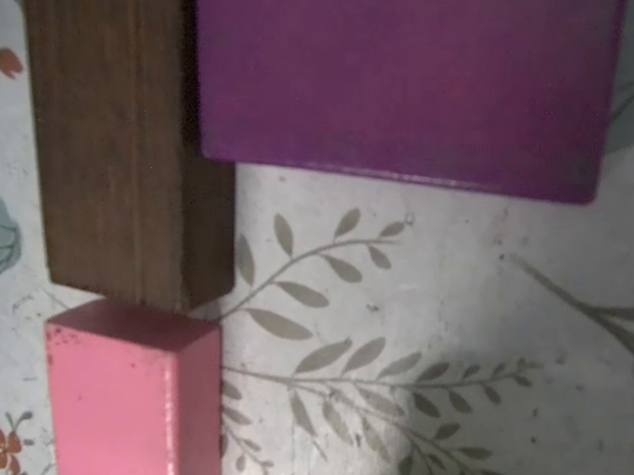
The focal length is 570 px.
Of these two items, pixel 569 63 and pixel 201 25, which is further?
pixel 201 25

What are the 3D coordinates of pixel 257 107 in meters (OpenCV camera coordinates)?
(-0.008, -0.017, 0.088)

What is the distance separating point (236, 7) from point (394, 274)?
44 millimetres

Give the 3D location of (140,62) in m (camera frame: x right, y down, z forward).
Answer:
(-0.025, -0.024, 0.096)

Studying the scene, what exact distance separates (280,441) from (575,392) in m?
0.059

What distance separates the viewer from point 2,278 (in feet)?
0.459

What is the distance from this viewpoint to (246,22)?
3.40 inches

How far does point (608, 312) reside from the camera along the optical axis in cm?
8.3

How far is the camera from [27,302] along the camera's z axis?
138mm

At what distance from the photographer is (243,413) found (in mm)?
118

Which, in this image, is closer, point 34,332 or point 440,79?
point 440,79

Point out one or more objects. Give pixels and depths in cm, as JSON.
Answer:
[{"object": "pink block", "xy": [131, 463], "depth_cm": 11.3}, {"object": "dark brown block", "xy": [116, 88], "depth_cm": 9.9}, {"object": "purple block", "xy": [413, 66], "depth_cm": 7.7}]

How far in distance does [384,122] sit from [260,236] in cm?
3.8

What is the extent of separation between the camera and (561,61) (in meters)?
0.068

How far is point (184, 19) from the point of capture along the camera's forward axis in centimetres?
9.2

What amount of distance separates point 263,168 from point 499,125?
0.154 ft

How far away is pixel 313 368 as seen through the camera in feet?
0.358
